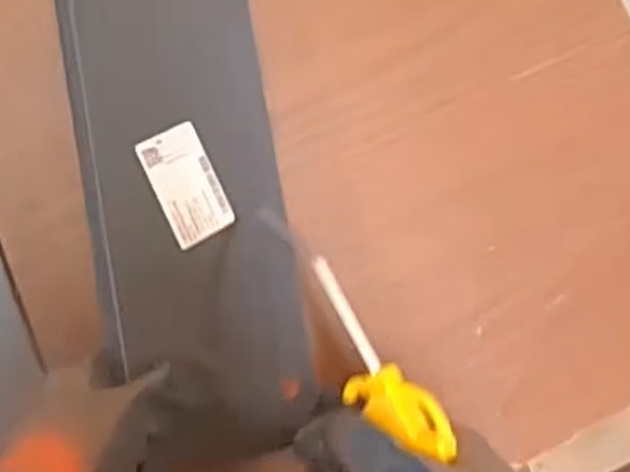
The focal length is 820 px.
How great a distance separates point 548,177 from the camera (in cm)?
55.8

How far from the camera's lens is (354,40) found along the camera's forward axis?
1.737 feet

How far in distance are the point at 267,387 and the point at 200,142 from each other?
0.452 feet

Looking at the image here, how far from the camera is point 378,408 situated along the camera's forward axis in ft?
1.318

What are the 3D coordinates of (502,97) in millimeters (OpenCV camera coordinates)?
(117, -89, 546)

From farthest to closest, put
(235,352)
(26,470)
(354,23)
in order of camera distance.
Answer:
(354,23), (235,352), (26,470)

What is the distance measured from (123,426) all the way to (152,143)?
14.8 cm

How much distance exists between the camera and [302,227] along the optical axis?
0.531 metres

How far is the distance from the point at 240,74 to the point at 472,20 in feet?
0.533

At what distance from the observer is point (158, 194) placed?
0.421 meters

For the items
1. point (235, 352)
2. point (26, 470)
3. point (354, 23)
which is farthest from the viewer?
point (354, 23)

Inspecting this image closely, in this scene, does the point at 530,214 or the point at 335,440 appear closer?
the point at 335,440

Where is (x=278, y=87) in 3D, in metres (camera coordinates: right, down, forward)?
(-0.024, -0.096, 0.526)

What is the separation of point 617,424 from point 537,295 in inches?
17.64

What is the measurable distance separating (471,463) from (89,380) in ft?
0.595

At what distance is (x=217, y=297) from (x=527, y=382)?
0.735ft

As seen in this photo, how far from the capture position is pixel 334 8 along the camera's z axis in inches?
20.59

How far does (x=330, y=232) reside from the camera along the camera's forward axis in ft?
1.753

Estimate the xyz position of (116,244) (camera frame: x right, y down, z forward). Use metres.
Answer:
(-0.100, 0.005, 0.404)

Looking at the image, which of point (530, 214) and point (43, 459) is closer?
point (43, 459)

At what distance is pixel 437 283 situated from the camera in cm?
54.1

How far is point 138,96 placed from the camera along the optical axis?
423 mm

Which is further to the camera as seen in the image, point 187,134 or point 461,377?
point 461,377
